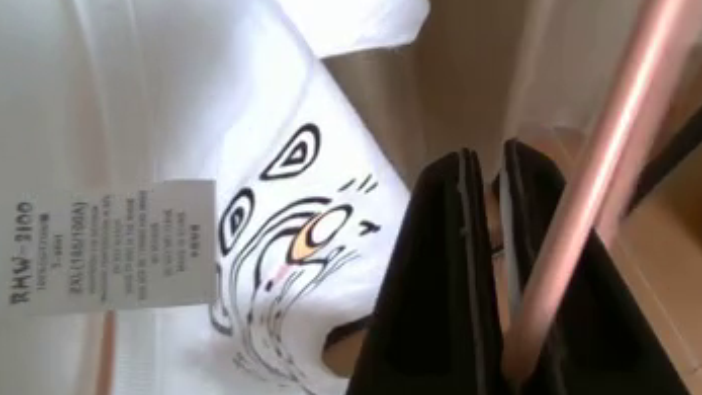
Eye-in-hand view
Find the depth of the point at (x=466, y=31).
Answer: ~693 millimetres
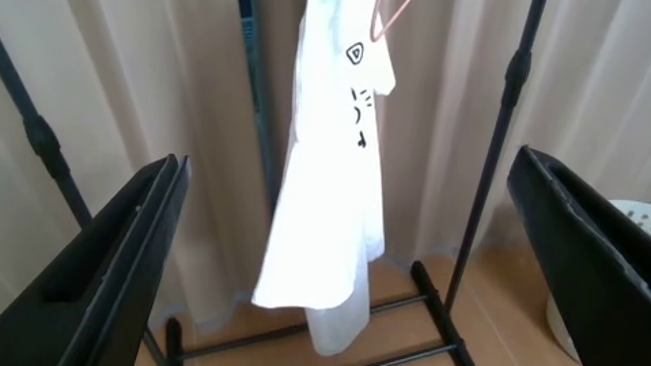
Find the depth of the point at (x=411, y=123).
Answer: ~1057 millimetres
